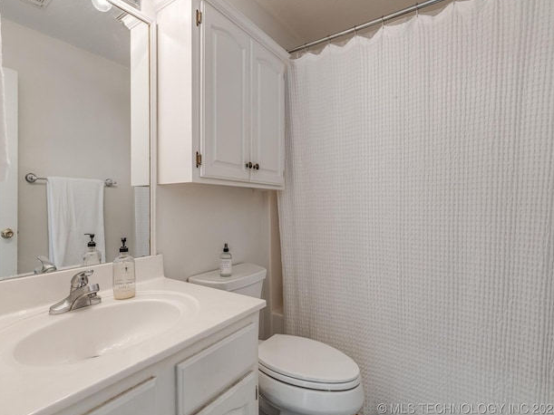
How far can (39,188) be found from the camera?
2.88ft

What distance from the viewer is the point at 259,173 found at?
143 cm

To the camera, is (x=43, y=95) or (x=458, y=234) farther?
(x=458, y=234)

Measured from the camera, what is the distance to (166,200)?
4.01 feet

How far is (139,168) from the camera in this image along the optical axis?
1134 millimetres

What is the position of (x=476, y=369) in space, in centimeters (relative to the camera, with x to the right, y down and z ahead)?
(87, 71, 123)

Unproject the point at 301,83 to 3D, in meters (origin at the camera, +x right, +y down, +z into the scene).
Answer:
(0.14, -0.74, 1.64)

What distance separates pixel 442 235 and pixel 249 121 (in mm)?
1052

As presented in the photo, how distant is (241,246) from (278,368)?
0.72 metres

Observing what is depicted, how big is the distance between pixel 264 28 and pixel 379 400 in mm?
2276

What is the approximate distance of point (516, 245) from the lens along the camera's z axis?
3.76 ft

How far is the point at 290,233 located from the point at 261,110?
2.46 feet

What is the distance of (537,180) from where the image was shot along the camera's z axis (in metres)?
1.11

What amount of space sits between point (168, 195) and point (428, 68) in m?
1.35

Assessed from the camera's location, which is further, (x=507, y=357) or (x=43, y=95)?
(x=507, y=357)

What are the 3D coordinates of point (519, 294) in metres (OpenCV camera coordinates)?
(0.99, 0.35, 1.14)

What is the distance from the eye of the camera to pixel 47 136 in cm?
89

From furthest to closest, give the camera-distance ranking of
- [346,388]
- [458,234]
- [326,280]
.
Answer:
1. [326,280]
2. [458,234]
3. [346,388]

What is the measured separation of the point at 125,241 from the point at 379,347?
1.32 meters

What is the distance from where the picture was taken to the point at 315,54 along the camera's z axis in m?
1.62

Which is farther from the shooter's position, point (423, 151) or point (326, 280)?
point (326, 280)

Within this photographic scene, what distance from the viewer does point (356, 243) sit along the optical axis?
149cm

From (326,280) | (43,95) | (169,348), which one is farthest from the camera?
(326,280)
